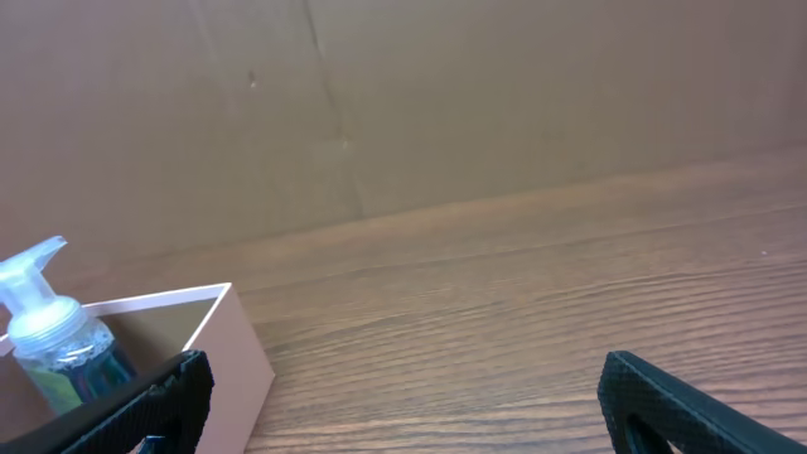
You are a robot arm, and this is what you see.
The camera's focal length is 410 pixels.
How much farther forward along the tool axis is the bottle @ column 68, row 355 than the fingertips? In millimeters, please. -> The bottle @ column 68, row 355: 148 millimeters.
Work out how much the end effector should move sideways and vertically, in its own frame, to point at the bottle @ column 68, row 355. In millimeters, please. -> Move 234 millimeters to the left and 130 millimeters down.
